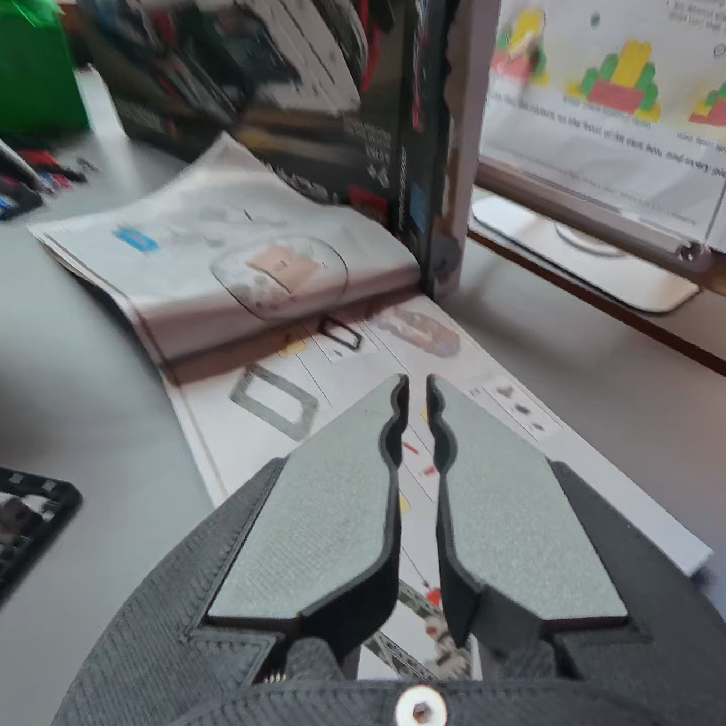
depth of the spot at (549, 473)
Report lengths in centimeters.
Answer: about 8.5 cm
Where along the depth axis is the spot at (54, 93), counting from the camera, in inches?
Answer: about 21.0 in
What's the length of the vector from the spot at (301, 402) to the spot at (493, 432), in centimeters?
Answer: about 17.1 cm
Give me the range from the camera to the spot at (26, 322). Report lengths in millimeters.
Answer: about 317 mm
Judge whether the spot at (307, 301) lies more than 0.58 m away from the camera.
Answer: no
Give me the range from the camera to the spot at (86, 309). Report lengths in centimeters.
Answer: about 32.9 cm
